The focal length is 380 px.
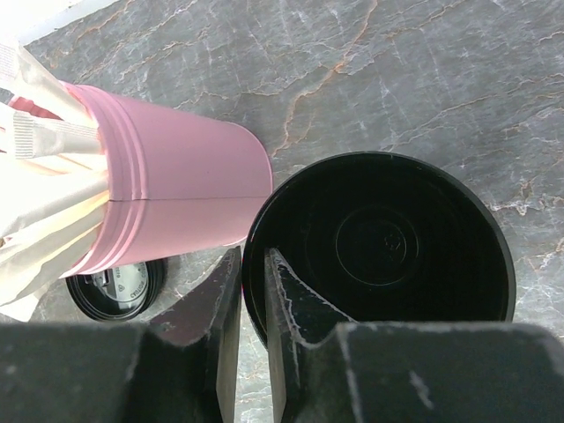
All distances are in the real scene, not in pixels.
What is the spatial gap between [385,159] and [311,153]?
0.453ft

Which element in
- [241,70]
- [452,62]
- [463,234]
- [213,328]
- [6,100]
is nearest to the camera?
[213,328]

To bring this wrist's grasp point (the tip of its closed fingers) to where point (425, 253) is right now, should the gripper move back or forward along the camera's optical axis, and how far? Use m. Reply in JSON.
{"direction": "forward", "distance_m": 0.031}

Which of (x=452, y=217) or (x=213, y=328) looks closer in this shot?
(x=213, y=328)

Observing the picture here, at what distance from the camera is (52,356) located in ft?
0.101

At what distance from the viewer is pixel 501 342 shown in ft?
0.113

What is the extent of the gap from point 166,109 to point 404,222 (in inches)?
6.14

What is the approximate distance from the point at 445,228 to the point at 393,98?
0.125 meters

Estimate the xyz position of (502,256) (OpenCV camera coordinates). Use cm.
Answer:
(7.5, 1.5, 13.4)

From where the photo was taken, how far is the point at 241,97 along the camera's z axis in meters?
0.313

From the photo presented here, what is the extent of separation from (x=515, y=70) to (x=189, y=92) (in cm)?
24.5

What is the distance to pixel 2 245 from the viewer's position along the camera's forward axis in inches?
4.90

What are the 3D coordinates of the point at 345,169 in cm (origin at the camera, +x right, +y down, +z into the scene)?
(2.7, -1.8, 16.3)

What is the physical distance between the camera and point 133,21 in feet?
1.193

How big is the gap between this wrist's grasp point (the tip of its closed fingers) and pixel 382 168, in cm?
6.5

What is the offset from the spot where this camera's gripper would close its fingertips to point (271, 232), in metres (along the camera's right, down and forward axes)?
(0.007, -0.009, 0.008)

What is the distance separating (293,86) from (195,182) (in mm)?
124

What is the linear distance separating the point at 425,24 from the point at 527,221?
138mm

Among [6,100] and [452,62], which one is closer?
[452,62]

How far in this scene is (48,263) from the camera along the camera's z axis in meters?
0.136

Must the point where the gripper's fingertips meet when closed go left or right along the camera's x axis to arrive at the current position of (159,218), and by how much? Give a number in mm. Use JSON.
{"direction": "left", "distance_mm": 52}

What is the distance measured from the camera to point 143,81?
1.185 ft

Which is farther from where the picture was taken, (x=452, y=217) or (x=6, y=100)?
(x=6, y=100)

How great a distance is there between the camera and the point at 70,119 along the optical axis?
15.7 centimetres

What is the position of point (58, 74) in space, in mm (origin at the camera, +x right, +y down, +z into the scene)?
(-257, -158, 419)

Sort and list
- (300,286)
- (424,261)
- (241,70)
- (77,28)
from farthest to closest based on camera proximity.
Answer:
(77,28)
(241,70)
(424,261)
(300,286)

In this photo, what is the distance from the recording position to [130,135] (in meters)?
0.181
